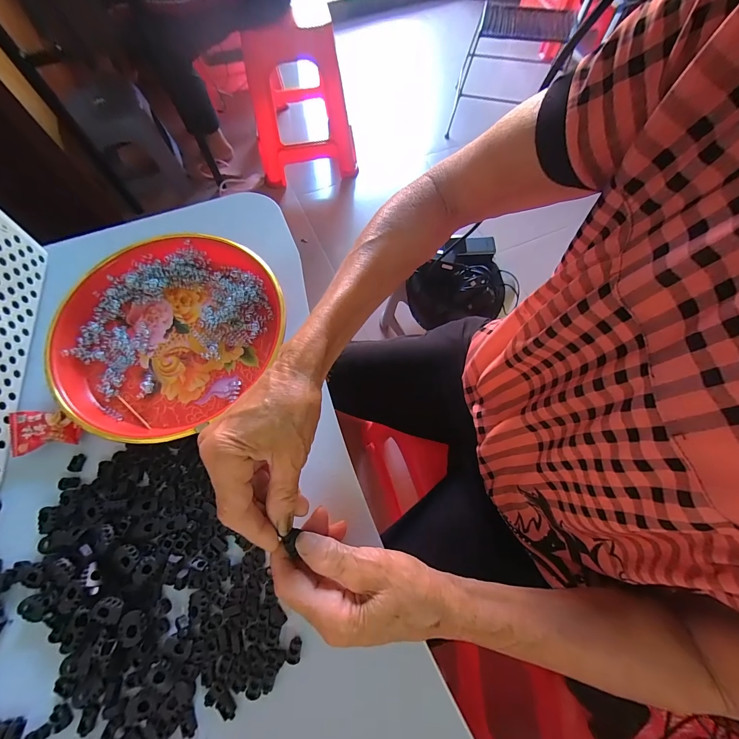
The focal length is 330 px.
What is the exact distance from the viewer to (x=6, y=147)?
108.5cm

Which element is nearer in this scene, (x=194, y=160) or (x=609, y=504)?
(x=609, y=504)

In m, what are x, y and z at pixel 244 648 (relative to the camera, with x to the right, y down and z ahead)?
(-0.093, 0.209, 0.244)

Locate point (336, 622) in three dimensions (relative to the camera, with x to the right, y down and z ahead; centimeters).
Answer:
(-2.1, 15.7, 20.2)

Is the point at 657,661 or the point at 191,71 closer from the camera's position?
the point at 657,661

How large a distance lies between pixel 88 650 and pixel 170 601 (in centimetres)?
5.6

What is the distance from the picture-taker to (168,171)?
1.395 meters

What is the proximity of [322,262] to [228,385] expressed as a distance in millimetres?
1209

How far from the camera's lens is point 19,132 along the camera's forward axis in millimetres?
1071

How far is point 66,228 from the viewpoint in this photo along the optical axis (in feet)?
4.264

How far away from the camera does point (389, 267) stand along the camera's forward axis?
11.13 inches

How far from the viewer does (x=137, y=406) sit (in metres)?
0.315

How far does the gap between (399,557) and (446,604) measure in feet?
0.131

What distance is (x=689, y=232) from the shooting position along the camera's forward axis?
16.6cm

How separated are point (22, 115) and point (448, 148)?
1.552m

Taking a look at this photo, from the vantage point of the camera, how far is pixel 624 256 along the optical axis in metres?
0.199

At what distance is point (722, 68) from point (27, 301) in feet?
1.805

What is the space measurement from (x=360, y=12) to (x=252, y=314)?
250.2 centimetres

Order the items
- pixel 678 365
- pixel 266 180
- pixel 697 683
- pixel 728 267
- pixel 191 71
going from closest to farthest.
pixel 728 267 < pixel 678 365 < pixel 697 683 < pixel 191 71 < pixel 266 180

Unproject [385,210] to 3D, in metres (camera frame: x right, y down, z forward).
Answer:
(0.014, -0.137, 0.282)

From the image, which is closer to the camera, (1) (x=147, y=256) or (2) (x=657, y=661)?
(2) (x=657, y=661)

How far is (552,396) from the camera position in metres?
0.263

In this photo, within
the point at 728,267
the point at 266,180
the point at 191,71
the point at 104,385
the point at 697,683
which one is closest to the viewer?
the point at 728,267
